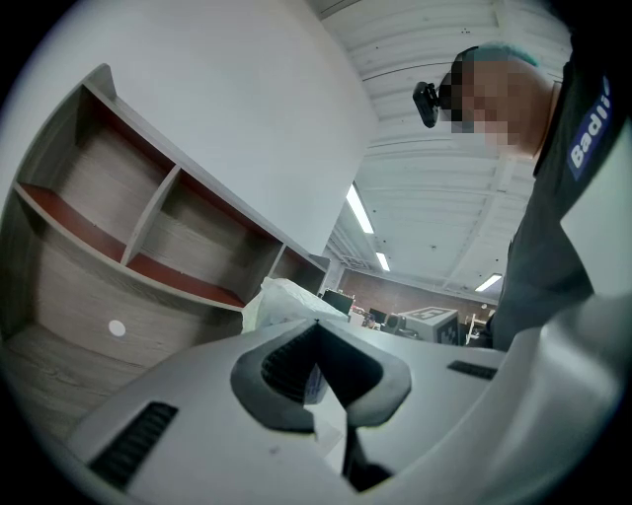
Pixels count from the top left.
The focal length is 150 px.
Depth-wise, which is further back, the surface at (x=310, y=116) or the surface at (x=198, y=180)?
the surface at (x=310, y=116)
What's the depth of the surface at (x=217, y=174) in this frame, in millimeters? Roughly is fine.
352 millimetres
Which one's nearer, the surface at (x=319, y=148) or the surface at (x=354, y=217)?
the surface at (x=319, y=148)
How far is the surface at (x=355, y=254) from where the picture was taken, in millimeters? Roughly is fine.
5391 millimetres
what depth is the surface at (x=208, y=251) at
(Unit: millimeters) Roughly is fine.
370 millimetres
